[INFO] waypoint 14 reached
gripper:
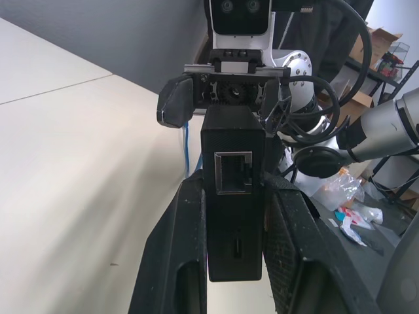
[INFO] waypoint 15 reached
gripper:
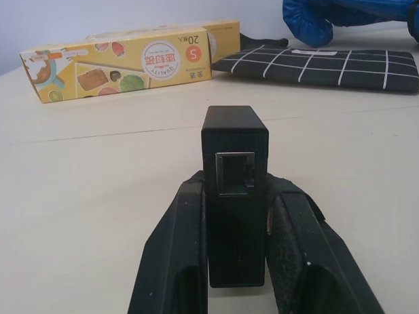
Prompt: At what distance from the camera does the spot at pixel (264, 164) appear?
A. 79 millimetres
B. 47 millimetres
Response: A

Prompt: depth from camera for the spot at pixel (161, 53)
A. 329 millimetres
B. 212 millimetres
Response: A

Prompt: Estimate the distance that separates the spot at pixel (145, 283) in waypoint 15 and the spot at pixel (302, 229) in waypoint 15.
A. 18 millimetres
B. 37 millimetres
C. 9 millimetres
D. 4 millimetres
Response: B

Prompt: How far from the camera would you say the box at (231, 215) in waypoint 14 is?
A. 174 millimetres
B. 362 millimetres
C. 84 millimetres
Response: C

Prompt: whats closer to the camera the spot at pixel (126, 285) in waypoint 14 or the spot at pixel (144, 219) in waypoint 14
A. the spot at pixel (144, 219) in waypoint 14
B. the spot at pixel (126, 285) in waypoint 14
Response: B

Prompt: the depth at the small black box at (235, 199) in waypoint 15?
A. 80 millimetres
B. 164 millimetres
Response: A

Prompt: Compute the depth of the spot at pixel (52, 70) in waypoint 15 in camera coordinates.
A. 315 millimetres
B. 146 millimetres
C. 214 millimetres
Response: A

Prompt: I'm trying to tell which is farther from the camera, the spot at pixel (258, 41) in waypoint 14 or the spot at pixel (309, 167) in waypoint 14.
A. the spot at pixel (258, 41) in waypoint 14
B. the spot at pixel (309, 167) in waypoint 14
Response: B

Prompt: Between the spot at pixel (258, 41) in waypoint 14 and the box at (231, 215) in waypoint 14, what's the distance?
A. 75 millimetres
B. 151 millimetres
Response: B

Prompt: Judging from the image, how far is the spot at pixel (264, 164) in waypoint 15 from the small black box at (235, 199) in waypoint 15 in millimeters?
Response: 14 millimetres

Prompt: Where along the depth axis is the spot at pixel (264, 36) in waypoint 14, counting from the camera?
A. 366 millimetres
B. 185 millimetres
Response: B

